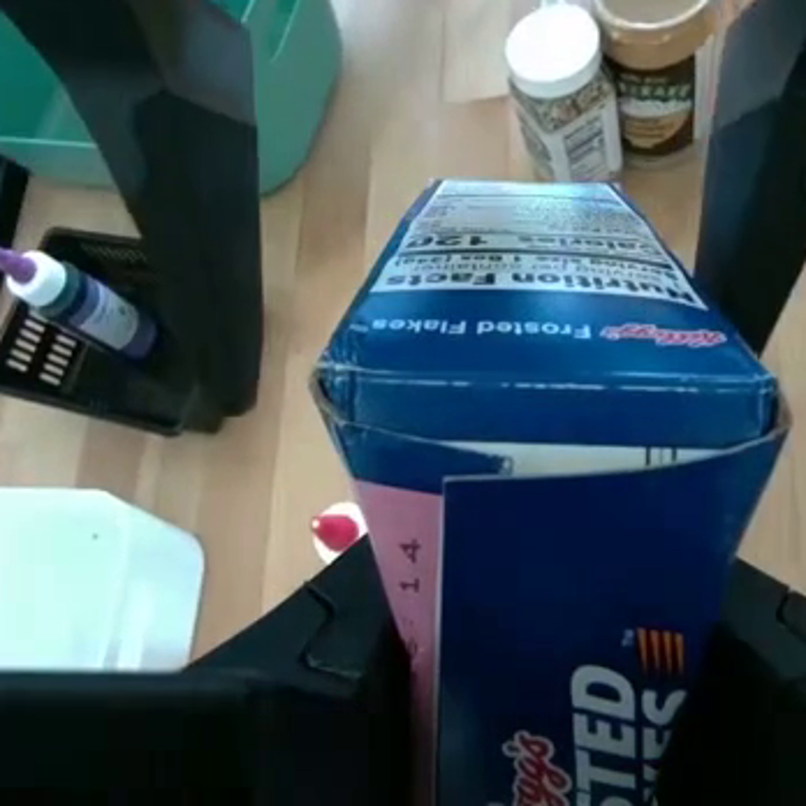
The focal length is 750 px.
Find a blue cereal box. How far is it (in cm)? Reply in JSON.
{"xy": [547, 397], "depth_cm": 6.3}
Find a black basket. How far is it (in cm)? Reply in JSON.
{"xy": [54, 367], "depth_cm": 49.2}
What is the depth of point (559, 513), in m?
0.063
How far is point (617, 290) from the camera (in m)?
0.077
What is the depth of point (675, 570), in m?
0.064
